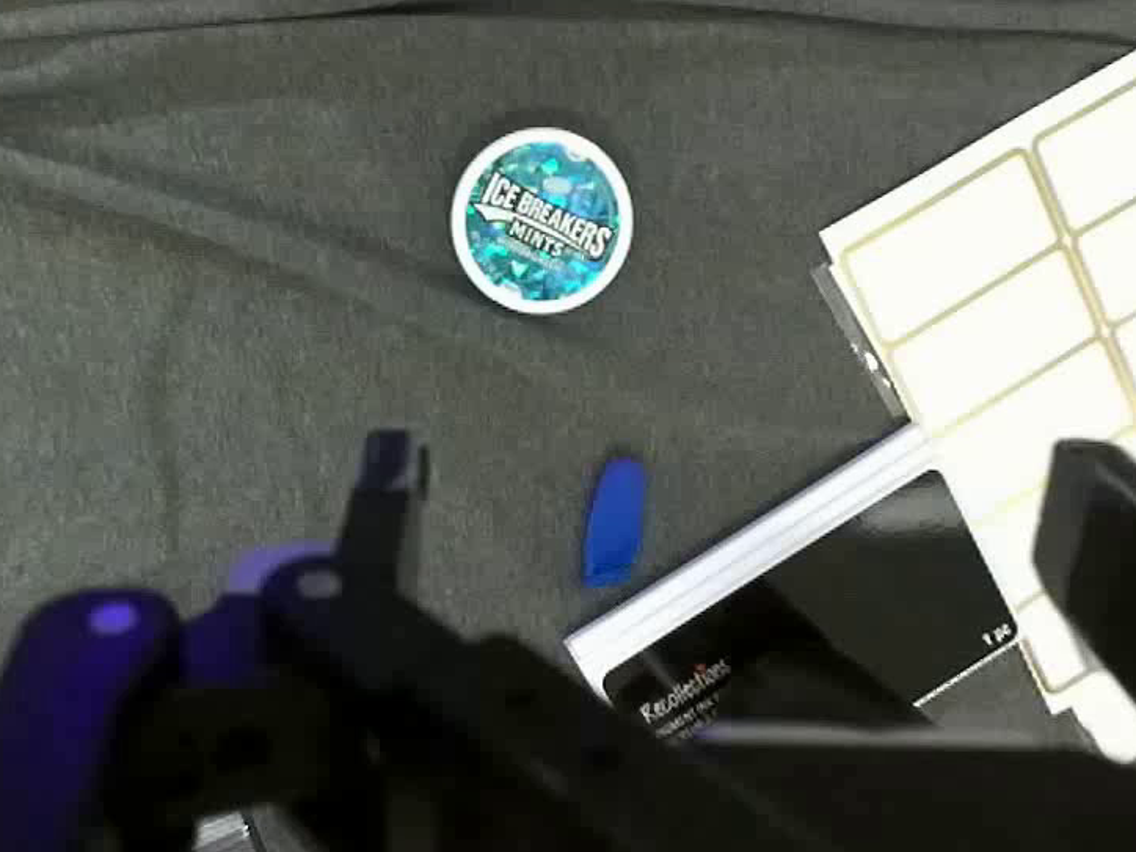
The side of the image the black-and-white package must move toward to reach the mint tin at pixel (542, 222) is the left.
The way the mint tin at pixel (542, 222) must go, vertically in the frame, to land at the black-and-white package is down.
